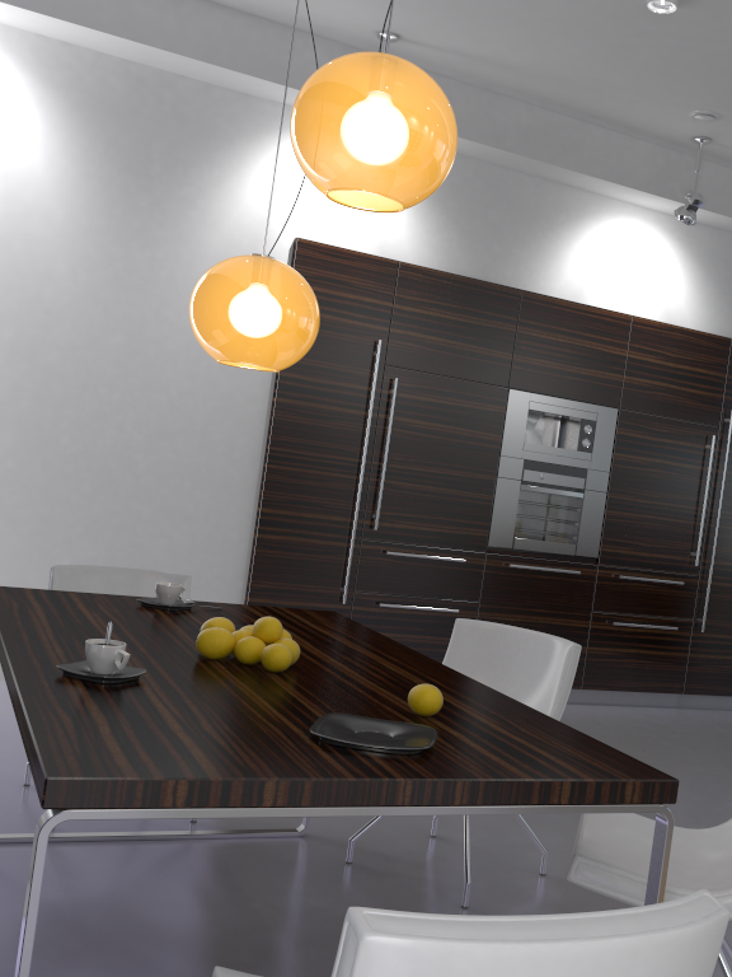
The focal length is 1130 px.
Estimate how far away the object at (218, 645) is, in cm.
272.0
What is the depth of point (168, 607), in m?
3.480
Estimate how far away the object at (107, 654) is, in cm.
235.3
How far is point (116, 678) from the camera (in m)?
2.343
